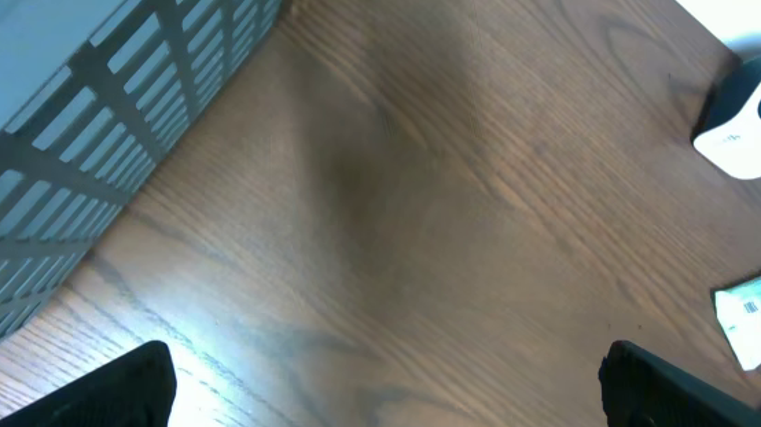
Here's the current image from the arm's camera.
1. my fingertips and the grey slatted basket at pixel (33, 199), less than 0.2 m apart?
yes
